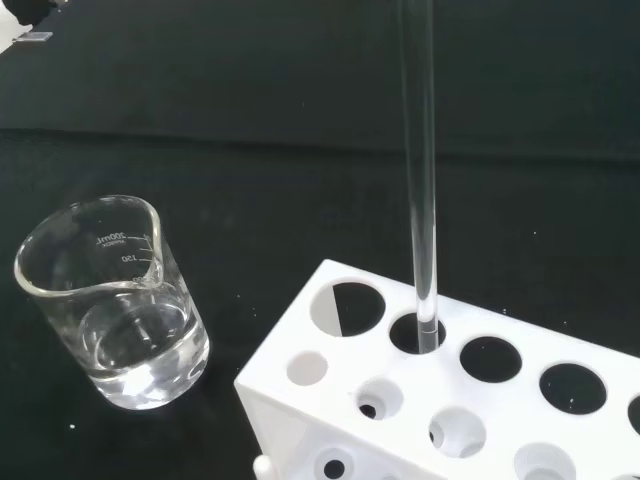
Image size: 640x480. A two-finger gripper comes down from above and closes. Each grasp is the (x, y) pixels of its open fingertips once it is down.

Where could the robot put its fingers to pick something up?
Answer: [[20, 328], [192, 241]]

